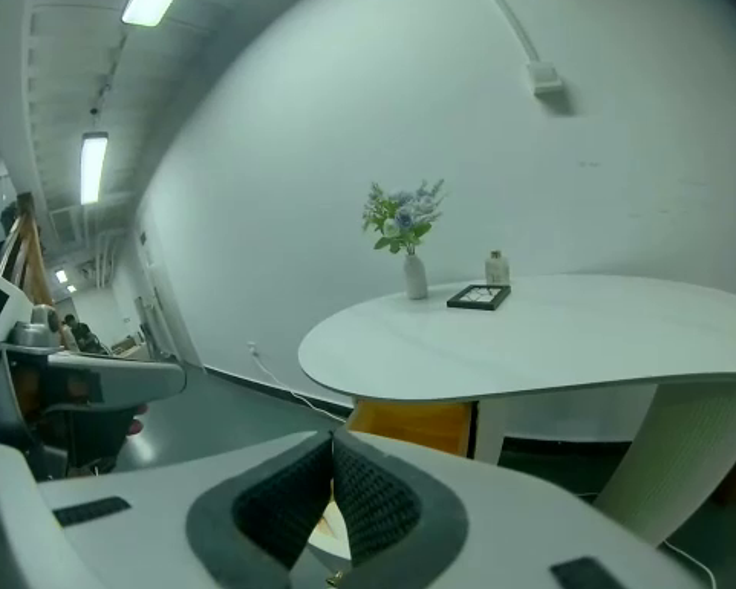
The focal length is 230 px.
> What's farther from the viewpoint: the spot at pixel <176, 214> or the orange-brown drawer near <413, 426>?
I'd go with the spot at pixel <176, 214>.
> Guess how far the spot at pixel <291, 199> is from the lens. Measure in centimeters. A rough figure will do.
Its depth is about 99 cm.
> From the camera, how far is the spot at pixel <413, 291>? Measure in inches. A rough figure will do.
Depth: 26 in.
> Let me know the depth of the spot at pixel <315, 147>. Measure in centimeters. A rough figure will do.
86 cm or so.
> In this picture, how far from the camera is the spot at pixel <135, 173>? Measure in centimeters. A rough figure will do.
Estimated at 184 cm.
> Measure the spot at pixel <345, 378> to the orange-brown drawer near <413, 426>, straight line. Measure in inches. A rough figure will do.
approx 10 in
